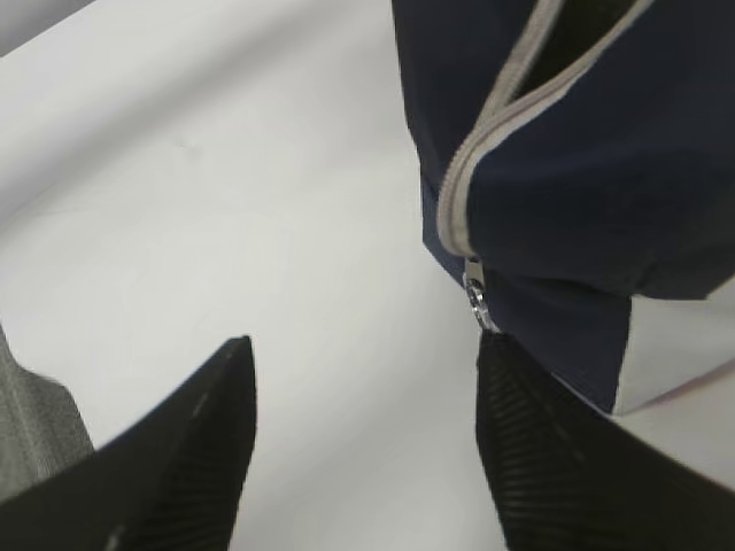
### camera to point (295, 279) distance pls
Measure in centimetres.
36.0 centimetres, roughly.

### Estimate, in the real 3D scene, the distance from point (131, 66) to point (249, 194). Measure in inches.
Best guess: 9.6 inches.

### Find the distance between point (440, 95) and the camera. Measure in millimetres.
159 millimetres from the camera.

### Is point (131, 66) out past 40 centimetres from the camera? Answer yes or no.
Yes

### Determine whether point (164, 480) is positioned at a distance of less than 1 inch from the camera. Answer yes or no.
No

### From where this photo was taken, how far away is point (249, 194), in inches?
Around 16.2 inches.

